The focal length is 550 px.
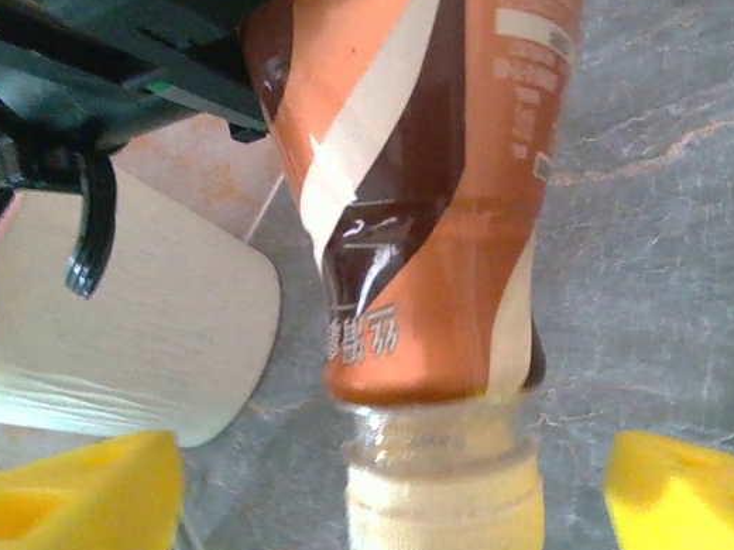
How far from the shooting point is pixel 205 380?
1.660 ft

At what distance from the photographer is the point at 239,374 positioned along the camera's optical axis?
0.522 metres

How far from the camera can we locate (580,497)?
283mm

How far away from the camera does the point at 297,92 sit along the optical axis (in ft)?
0.265

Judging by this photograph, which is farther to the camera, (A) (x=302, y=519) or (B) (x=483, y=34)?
(A) (x=302, y=519)

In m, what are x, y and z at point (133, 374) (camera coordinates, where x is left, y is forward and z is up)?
(0.191, 0.464, -0.081)

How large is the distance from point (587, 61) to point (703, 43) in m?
0.081

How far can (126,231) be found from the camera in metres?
0.444

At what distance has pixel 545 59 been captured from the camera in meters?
0.079

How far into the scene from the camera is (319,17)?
0.077m

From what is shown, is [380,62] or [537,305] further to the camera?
[537,305]

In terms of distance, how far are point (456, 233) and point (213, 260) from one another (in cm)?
46.0

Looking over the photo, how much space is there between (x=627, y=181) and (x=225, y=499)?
0.420m

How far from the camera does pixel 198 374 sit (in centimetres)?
50.0

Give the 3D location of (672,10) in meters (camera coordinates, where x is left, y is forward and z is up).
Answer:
(-0.210, 0.359, 0.182)

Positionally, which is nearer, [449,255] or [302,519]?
[449,255]

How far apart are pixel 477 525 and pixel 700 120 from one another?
0.328m

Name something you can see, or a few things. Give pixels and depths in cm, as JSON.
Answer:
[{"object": "brown-labelled bottle", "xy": [422, 155], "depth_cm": 7.5}]
